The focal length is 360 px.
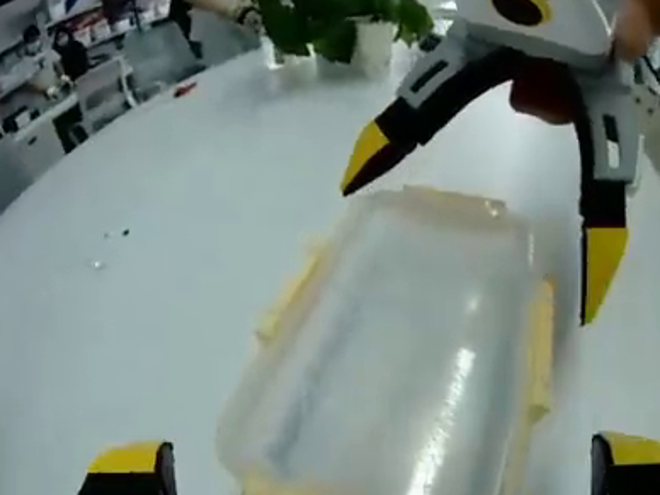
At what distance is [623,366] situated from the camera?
0.17 meters

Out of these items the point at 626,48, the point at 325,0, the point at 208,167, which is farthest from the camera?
the point at 325,0

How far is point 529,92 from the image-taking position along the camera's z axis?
7.04 inches

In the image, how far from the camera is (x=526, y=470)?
13.9 cm

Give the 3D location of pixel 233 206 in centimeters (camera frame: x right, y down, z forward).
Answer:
(-9.9, -4.2, 36.0)

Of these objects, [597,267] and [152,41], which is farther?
[152,41]

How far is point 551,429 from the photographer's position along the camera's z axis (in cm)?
15.1

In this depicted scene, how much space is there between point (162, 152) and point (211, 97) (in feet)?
0.88

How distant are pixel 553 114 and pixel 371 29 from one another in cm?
54.5

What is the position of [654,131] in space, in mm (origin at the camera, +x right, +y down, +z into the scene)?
(2783, -1133, 2108)

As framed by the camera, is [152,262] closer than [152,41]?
Yes

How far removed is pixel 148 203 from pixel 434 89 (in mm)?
360

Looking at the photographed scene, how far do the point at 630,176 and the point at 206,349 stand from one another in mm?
270

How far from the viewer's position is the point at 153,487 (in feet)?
0.23

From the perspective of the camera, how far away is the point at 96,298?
0.29m

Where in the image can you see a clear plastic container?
(392,361)

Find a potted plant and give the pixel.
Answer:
[341,12]

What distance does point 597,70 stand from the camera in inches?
4.93

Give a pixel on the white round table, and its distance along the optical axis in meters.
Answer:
[85,310], 0.283 meters

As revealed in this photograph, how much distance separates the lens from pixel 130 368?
22.8 centimetres
